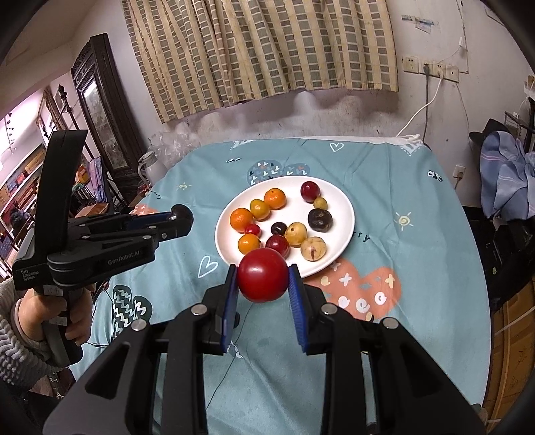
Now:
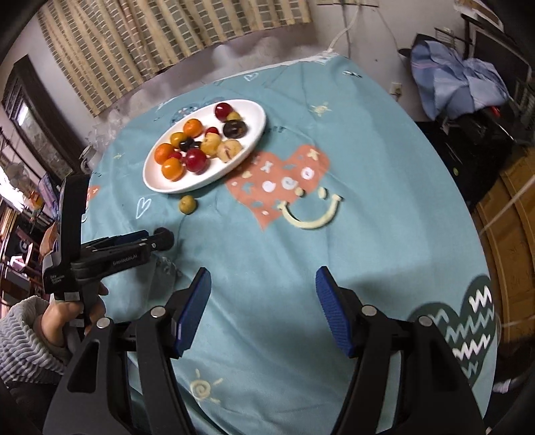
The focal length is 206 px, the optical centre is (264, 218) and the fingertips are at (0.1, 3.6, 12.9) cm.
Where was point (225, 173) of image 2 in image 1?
[307, 275]
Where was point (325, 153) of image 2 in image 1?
[399, 280]
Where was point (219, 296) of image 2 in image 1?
[274, 388]
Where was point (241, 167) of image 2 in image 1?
[322, 271]
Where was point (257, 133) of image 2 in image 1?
[344, 238]
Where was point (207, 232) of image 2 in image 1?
[275, 328]
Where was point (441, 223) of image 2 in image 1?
[464, 363]
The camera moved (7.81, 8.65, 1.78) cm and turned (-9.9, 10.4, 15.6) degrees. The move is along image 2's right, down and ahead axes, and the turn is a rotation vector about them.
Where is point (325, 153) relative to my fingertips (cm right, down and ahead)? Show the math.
Same point in image 1: (399, 280)
Lens distortion: too large to triangulate
Estimated depth ~ 26.9 cm
Right of the camera ~ 8.4 cm
Down from the camera ~ -9.2 cm
Offset = (right, down, depth) - fingertips = (8.4, -9.2, 26.9) - (0.1, 3.6, 12.9) = (8.3, -12.8, 14.0) cm
If I closed now, would that point be between the fingertips? no
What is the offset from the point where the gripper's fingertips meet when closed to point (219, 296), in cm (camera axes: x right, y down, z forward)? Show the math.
Same point in image 1: (274, 388)
Lens distortion: too large to triangulate
Estimated depth ~ 21.6 cm
Right of the camera ~ -5.1 cm
Down from the camera ~ 8.7 cm
Offset = (right, down, depth) - fingertips = (-5.1, 8.7, 21.6) - (0.1, 3.6, 12.9) = (-5.2, 5.1, 8.7) cm
If I closed now, would that point be between the fingertips? no
